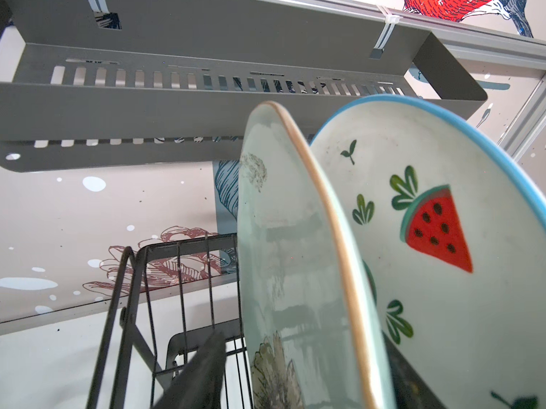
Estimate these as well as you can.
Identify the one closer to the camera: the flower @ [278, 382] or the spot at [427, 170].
The spot at [427, 170]
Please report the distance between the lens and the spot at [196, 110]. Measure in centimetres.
15.6 cm
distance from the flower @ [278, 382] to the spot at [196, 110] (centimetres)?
15.8 cm
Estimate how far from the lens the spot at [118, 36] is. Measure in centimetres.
22.1 cm
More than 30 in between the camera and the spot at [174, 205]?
No
